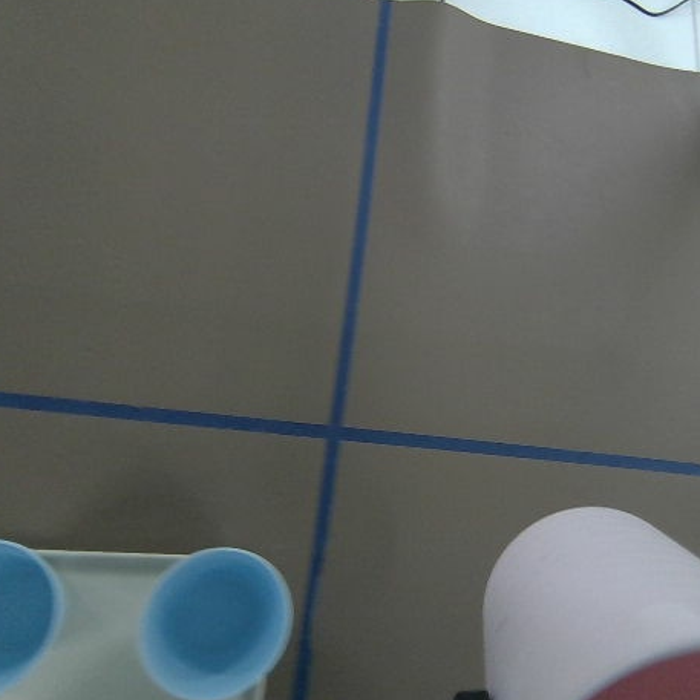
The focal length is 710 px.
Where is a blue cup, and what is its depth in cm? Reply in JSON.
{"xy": [216, 631], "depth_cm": 44.0}
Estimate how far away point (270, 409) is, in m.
0.499
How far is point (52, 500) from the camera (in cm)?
44.1
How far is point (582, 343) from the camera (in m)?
0.589
